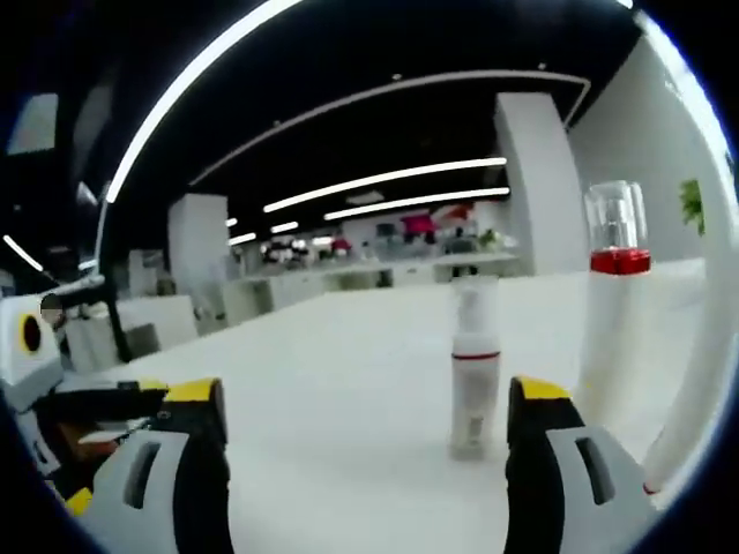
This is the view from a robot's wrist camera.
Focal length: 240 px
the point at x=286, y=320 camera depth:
47.5 cm
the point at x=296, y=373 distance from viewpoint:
26.4 cm
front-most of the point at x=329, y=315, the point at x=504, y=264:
the point at x=329, y=315
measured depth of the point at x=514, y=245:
231.0 cm
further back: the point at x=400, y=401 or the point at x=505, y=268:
the point at x=505, y=268
